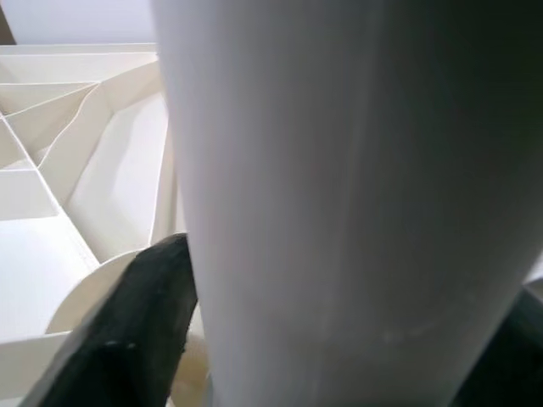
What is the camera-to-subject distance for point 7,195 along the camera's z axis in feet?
0.613

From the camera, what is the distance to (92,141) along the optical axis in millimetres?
249

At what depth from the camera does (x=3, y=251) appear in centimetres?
16.7

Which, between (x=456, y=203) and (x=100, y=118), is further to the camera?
(x=100, y=118)

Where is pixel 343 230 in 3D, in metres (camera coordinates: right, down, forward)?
(0.010, 0.005, 0.048)

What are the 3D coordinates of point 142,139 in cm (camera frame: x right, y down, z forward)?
(-9.8, -4.5, 26.3)

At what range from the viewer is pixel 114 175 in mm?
219

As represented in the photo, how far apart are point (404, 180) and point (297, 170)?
0.014 meters

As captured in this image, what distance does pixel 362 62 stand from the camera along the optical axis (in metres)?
0.040

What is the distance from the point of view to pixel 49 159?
0.706ft

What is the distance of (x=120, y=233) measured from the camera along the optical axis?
0.572ft

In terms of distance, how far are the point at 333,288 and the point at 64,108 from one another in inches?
11.52

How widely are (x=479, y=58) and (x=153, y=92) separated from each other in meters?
0.341

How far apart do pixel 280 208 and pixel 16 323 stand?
0.139m

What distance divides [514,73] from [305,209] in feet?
0.097

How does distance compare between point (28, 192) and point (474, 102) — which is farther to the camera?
point (28, 192)

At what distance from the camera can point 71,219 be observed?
0.179 metres

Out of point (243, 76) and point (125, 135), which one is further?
point (125, 135)

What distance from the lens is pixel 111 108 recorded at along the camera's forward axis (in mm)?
294

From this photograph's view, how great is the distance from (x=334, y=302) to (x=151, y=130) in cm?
25.5

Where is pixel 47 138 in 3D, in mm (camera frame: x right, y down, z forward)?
(-163, -44, 249)

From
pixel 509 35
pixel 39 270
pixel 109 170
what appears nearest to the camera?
pixel 509 35

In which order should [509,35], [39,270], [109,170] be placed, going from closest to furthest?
[509,35] < [39,270] < [109,170]
